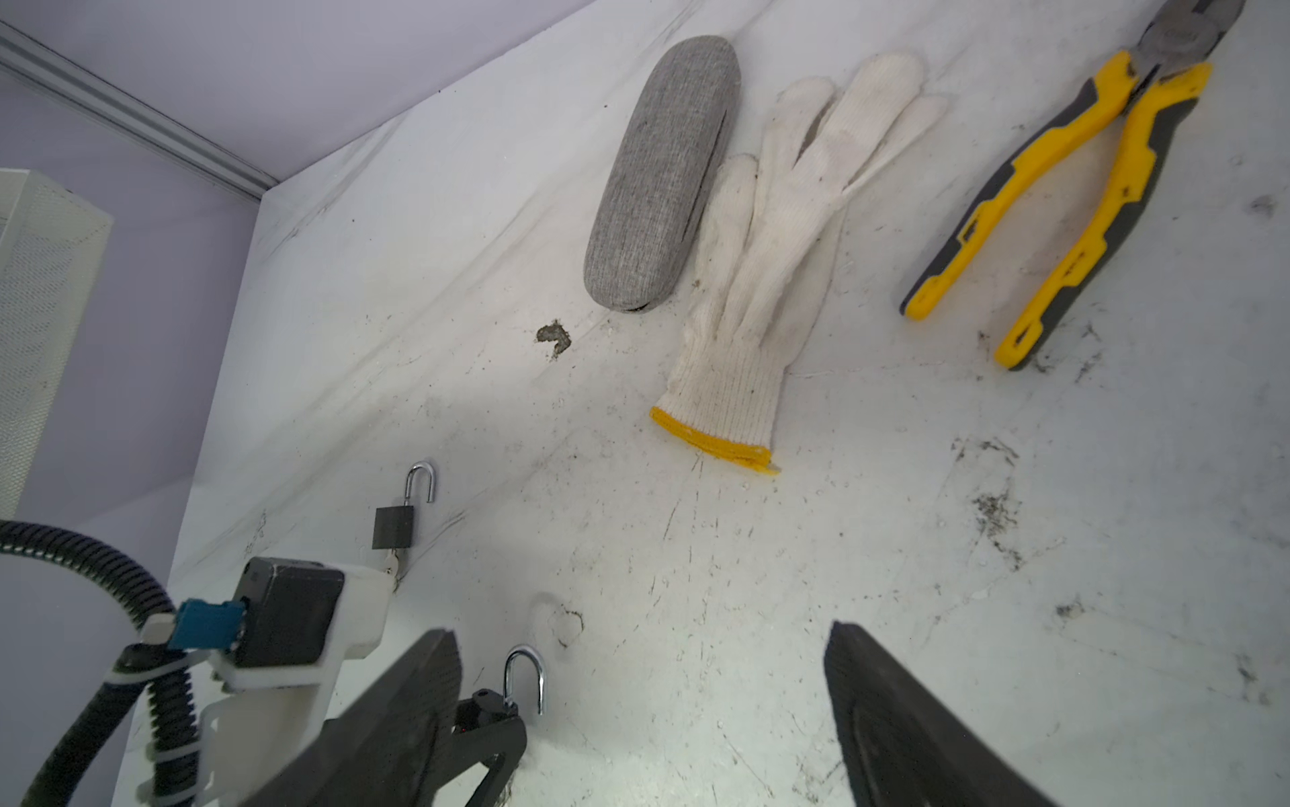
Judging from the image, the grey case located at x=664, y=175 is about 16cm long.
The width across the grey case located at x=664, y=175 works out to 6cm.
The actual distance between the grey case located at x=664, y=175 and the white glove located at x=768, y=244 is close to 7cm.
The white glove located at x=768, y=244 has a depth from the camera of 23cm.
